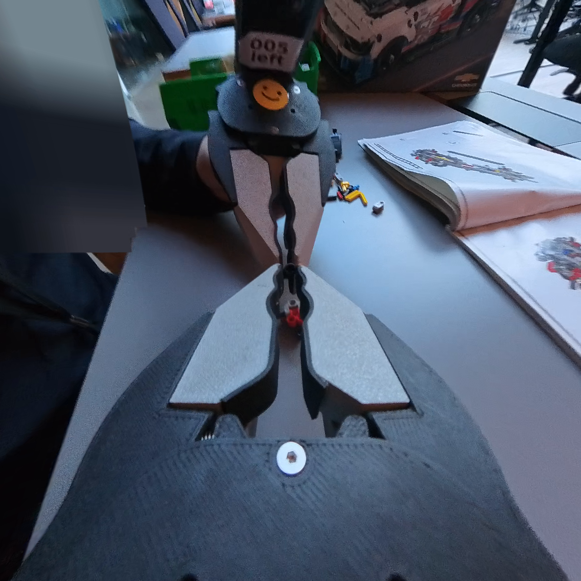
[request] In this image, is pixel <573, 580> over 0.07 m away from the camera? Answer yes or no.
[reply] Yes.
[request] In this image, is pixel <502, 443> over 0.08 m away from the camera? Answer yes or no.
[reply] Yes.
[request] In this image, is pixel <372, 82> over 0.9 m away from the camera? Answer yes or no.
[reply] No.
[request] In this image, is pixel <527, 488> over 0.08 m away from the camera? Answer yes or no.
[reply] Yes.
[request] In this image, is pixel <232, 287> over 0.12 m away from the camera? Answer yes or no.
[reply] Yes.
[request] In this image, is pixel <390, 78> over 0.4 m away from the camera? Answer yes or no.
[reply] Yes.
